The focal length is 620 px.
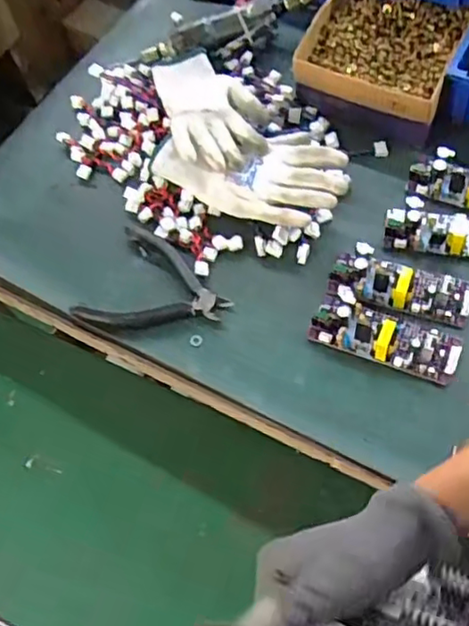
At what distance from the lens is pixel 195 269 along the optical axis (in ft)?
2.176

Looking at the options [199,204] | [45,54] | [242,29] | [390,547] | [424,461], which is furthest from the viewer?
[45,54]

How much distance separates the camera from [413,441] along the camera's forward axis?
532 millimetres

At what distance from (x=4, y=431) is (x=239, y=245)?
318mm

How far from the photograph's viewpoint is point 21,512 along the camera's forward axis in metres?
0.640

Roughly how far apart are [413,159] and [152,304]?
33.9 centimetres

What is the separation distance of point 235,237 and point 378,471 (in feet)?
0.941

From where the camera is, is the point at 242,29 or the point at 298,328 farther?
the point at 242,29

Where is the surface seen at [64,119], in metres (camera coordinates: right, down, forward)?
(-0.209, -0.241, 0.815)

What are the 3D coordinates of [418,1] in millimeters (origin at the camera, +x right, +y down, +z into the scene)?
(224, -376, 739)

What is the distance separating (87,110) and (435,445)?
0.586m

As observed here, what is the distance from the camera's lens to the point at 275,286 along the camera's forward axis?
65.0 centimetres

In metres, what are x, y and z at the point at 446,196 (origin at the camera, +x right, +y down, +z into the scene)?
(0.236, -0.129, 0.669)

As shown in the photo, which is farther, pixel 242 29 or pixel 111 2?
pixel 111 2

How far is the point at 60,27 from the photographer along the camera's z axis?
191.4 centimetres

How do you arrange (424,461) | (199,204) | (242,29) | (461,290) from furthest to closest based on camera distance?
(242,29) → (199,204) → (461,290) → (424,461)

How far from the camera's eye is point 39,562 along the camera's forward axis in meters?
0.615

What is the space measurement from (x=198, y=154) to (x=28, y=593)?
1.531 ft

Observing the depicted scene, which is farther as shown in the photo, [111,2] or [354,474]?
[111,2]

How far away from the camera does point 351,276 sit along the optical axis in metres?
0.622

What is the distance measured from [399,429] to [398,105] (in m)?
0.360

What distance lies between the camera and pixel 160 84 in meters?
0.780

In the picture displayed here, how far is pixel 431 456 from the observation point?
523mm
